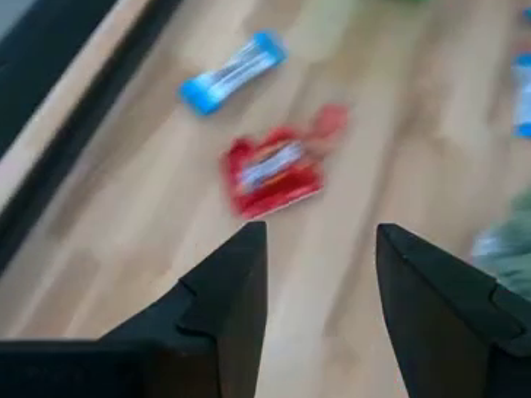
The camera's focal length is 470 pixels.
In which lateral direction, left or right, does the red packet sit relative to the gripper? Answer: left
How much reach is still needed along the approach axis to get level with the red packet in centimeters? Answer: 25.6 cm
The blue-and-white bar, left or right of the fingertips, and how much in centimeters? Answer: 4.9 cm left
